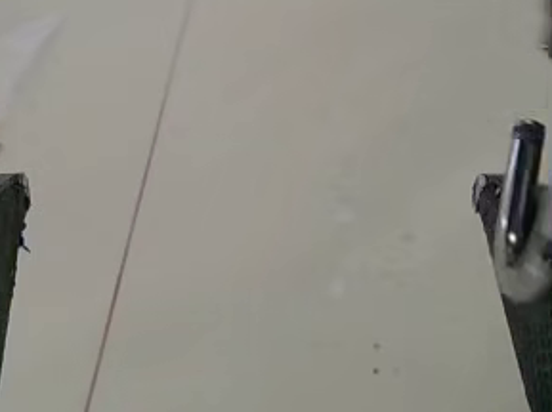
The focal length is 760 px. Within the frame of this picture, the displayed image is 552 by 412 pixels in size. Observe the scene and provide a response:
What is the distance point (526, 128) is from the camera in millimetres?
97

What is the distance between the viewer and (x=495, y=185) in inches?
4.03

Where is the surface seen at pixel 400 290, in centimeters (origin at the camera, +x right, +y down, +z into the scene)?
(3.9, 2.7, 24.9)

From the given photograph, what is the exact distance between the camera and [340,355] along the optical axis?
241mm

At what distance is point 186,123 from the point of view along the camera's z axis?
379 millimetres

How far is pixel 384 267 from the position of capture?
0.26m

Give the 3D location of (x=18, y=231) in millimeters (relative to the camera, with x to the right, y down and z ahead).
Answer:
(-34, 3, 96)

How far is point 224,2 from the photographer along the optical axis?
46.5 centimetres

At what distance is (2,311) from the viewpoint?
0.285 ft

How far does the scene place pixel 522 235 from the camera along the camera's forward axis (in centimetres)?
9.1

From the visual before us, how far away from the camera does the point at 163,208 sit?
0.34m
